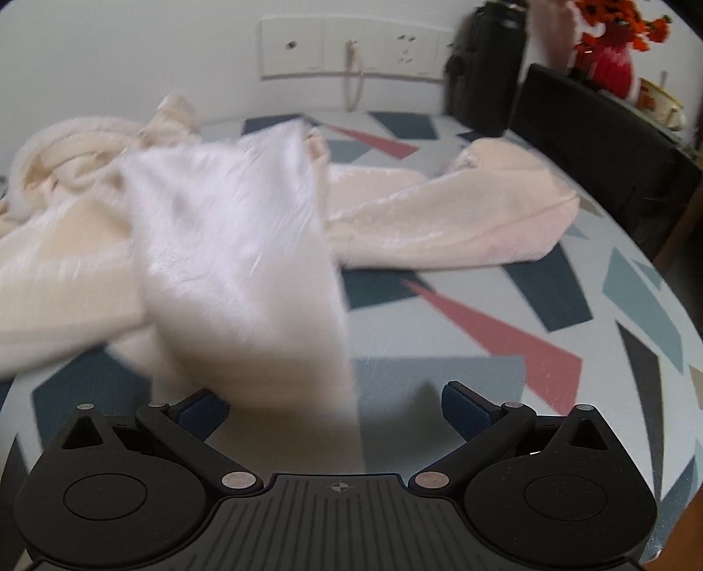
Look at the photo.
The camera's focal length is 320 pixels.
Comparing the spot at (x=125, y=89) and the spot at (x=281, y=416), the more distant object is the spot at (x=125, y=89).
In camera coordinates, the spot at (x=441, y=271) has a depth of 0.225 meters.
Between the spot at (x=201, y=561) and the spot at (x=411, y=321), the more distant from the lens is the spot at (x=411, y=321).
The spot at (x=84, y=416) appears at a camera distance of 0.069 meters.
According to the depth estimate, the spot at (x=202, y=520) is 0.043 meters from the camera.
